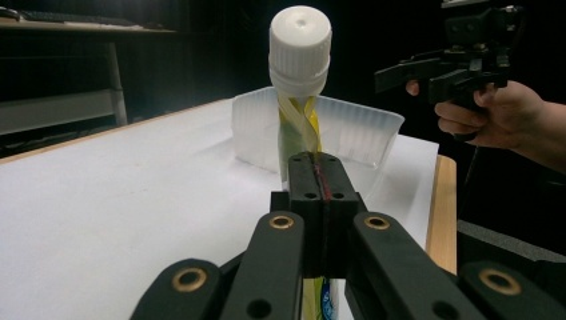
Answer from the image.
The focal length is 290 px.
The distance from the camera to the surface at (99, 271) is two hundred forty-three millimetres.
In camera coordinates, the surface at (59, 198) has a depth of three hundred twenty-two millimetres.
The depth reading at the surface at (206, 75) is one thousand six hundred fifty-seven millimetres.
